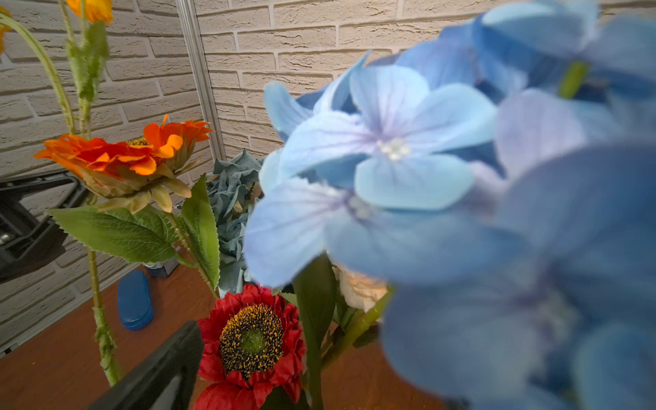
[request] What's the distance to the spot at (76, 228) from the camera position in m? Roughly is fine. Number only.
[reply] 0.14
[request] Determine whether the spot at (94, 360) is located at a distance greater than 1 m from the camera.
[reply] no
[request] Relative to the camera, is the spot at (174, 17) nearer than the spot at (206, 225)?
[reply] no
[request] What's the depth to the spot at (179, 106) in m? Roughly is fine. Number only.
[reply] 0.74
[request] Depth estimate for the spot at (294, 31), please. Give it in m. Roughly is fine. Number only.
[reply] 0.57
